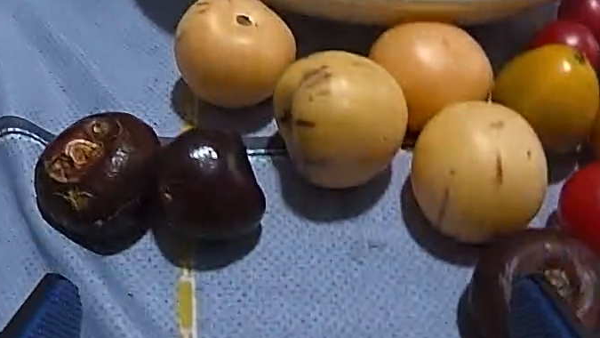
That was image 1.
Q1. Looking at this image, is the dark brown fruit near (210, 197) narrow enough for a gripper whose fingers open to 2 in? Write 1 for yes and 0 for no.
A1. 1

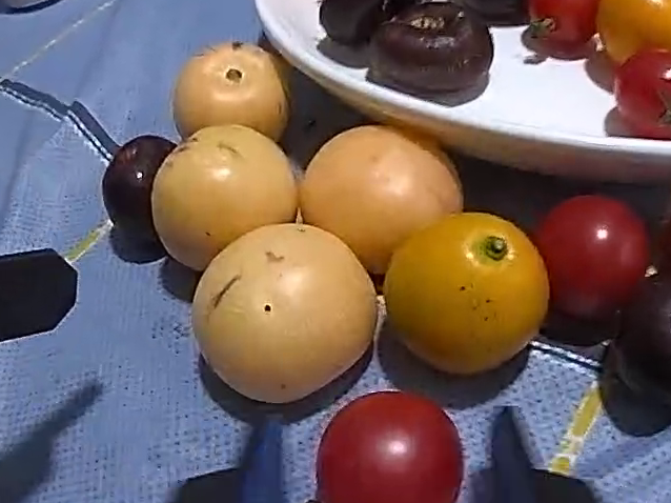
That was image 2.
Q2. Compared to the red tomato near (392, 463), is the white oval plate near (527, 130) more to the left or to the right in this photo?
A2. right

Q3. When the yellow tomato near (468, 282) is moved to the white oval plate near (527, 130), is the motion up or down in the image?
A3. up

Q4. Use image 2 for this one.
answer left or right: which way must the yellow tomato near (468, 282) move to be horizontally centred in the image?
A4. left

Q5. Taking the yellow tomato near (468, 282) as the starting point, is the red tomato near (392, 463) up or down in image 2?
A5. down

